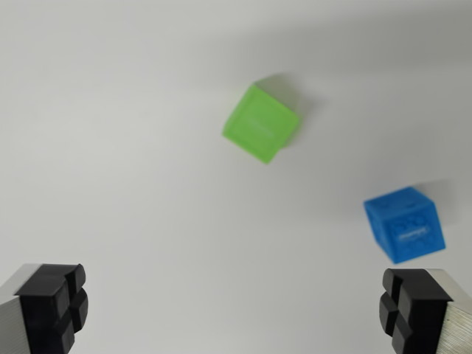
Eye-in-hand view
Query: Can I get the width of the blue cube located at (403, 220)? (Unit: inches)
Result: 2.6
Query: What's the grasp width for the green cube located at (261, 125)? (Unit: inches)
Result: 2.2
